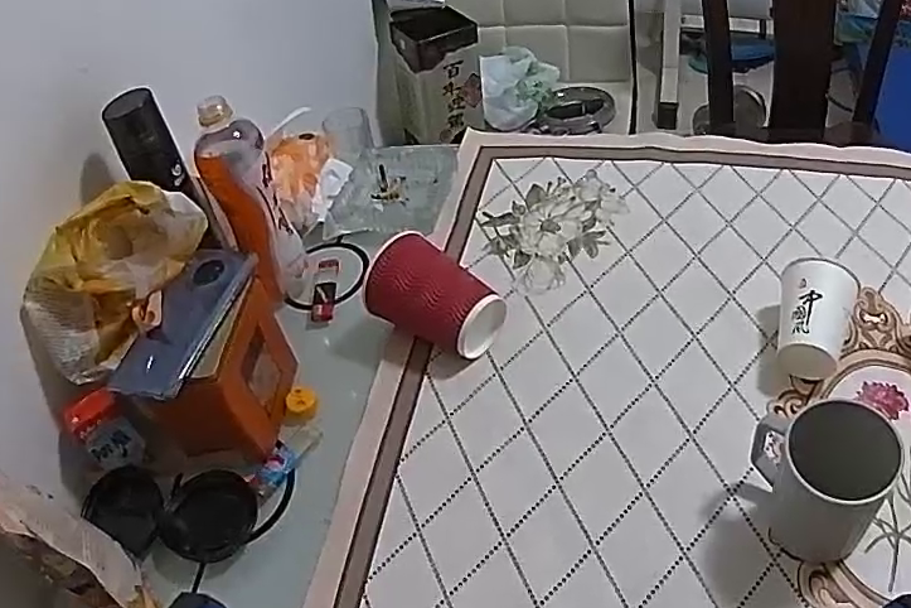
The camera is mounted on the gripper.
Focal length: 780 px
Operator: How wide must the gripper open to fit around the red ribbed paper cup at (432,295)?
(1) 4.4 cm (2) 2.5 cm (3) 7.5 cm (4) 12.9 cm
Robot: (3)
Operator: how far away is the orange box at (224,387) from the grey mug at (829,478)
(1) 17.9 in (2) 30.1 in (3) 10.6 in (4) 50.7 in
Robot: (1)
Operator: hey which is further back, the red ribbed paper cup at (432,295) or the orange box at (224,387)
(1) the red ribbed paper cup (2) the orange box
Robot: (1)
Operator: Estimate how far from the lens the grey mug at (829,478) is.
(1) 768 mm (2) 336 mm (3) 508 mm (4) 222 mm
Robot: (3)
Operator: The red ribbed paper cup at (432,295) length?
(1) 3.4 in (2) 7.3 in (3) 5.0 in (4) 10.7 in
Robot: (3)
